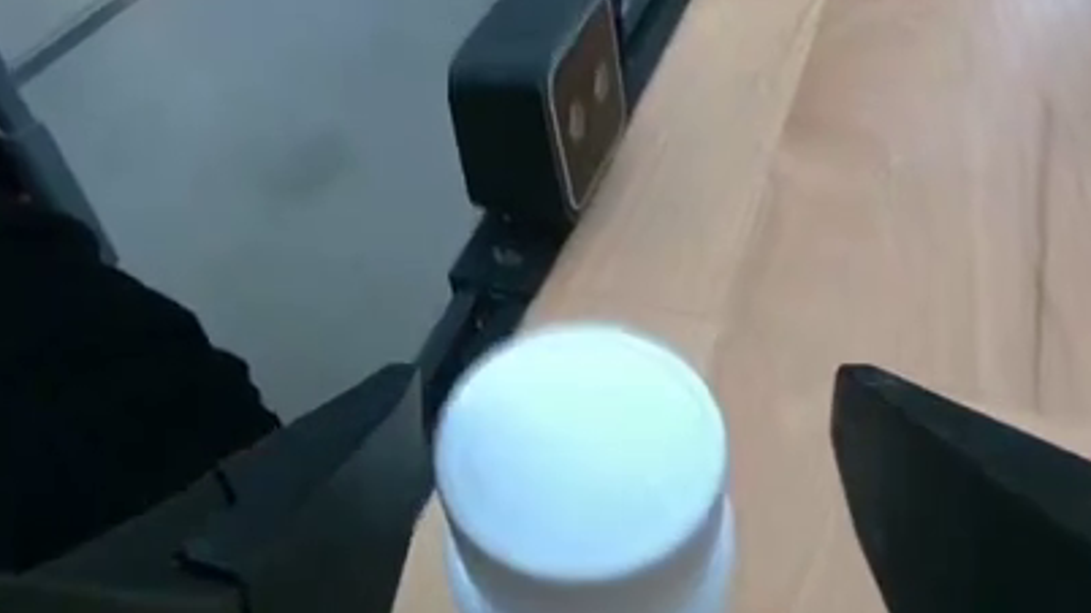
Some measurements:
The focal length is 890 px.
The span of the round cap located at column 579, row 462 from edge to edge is 3.3 centimeters.
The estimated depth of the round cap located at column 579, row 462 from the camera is 9.8 centimeters.
